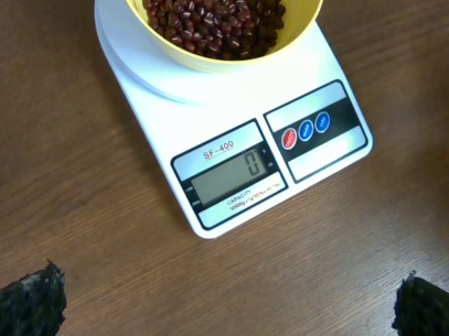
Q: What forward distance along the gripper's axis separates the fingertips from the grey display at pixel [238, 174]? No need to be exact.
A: 15 cm
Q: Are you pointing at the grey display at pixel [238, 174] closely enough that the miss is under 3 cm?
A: No
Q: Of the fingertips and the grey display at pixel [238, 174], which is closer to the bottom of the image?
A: The fingertips
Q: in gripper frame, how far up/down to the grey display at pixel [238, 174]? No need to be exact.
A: Down by 4 cm
